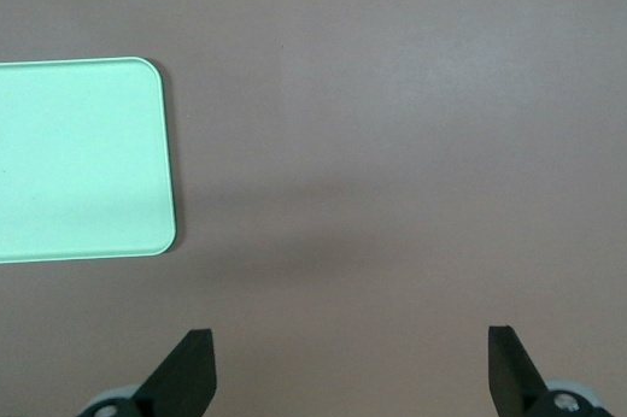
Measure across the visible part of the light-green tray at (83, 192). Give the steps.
True span ~ 26.7 cm
Opposite edges: (76, 61), (85, 258)
Apparent span = sqrt((85 - 76)**2 + (258 - 61)**2) = 197 px
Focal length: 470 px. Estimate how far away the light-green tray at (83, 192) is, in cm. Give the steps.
Distance from the camera = focal length * true span / apparent span = 470 * 26.7 / 197 = 63.7 cm
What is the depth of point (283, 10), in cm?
60.9
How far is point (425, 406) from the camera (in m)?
0.668
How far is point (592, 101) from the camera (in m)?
0.626
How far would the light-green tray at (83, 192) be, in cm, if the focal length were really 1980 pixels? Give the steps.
Distance from the camera = focal length * true span / apparent span = 1980 * 26.7 / 197 = 268.4 cm
